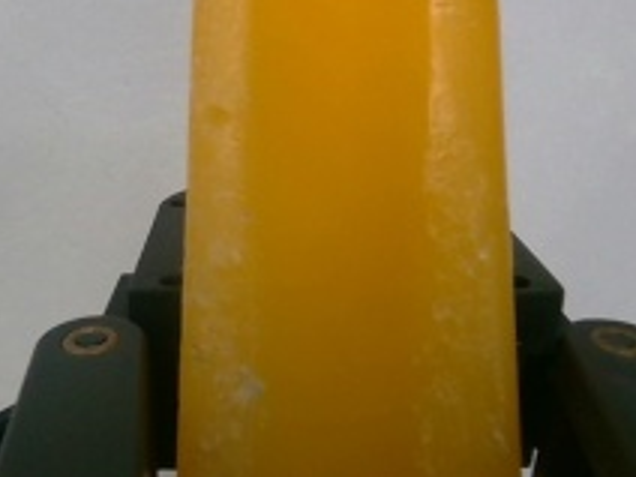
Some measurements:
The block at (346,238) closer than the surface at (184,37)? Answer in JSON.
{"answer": true}
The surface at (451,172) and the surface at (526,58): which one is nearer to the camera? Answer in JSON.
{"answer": "surface at (451,172)"}
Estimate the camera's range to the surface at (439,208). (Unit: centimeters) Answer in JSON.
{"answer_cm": 7.6}
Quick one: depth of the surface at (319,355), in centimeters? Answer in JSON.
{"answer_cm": 7.1}
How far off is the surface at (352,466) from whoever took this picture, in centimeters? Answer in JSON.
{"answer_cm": 6.9}
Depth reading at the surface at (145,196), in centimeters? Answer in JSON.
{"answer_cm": 16.9}
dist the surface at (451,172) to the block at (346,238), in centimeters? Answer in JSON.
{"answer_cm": 1.5}
